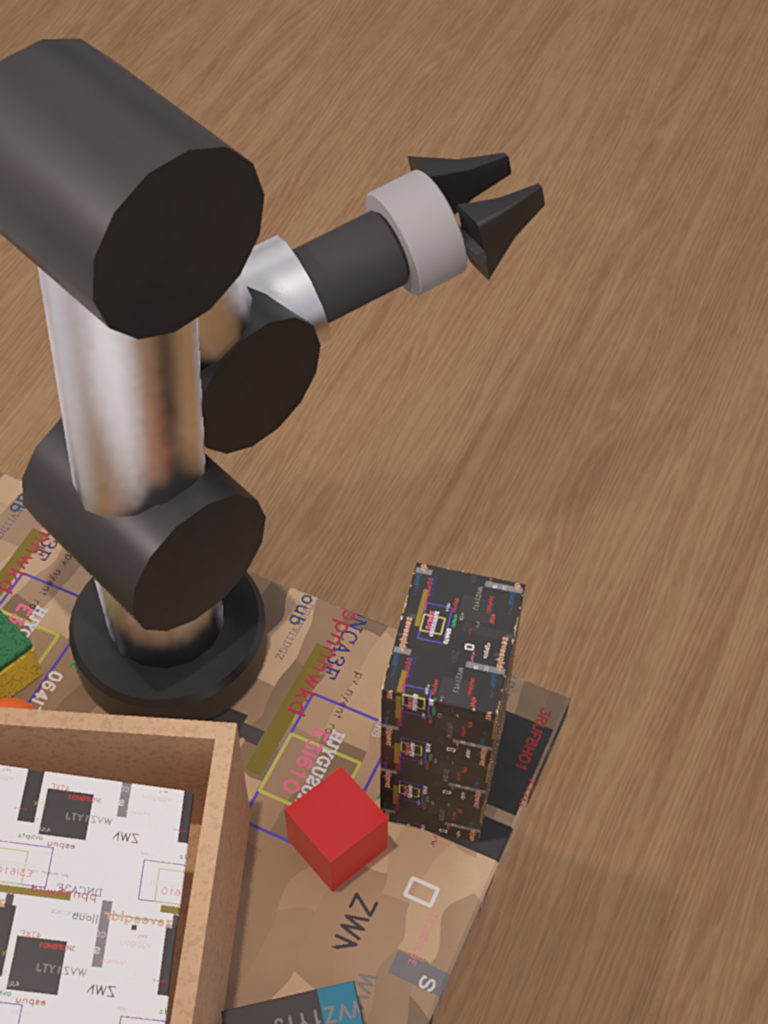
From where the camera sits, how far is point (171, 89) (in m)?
2.31

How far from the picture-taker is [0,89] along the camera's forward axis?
25.55 inches

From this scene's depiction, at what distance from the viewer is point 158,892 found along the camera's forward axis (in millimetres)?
745

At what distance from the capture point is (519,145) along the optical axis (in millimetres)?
2234

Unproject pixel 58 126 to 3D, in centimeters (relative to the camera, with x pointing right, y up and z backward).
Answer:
(-14.3, 16.9, -63.2)

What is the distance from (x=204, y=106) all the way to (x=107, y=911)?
69.87 inches

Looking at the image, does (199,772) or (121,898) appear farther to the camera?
(199,772)

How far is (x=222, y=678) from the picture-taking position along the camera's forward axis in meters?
0.93

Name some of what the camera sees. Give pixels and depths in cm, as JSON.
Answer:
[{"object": "cube", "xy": [336, 828], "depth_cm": 85.5}]

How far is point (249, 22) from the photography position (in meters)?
2.42

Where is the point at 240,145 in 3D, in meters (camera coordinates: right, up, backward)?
(-0.222, 0.568, -2.229)

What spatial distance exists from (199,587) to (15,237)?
260 millimetres

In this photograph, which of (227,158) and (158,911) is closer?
(227,158)

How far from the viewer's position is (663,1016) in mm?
1435

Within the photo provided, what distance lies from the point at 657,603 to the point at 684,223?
68.1 cm

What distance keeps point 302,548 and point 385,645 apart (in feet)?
2.62

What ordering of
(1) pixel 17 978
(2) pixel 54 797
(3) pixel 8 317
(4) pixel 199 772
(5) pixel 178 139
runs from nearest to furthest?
1. (5) pixel 178 139
2. (1) pixel 17 978
3. (2) pixel 54 797
4. (4) pixel 199 772
5. (3) pixel 8 317

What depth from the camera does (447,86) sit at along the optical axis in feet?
7.61
